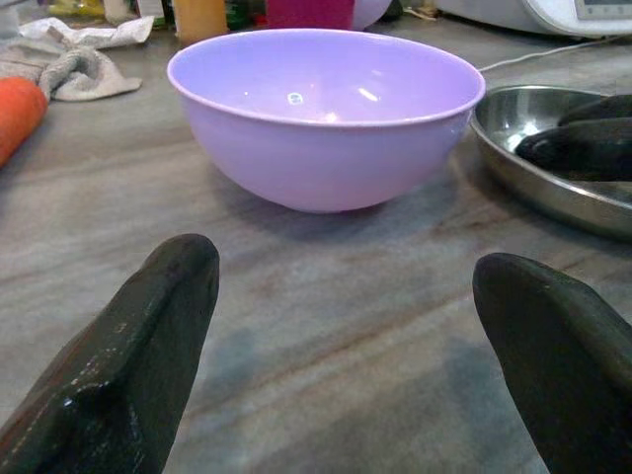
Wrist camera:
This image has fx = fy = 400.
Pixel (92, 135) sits 25.6 centimetres from the camera.
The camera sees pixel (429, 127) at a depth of 13.9 centimetres.
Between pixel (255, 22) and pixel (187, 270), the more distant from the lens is pixel (255, 22).
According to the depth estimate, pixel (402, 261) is 17.1 centimetres from the camera.
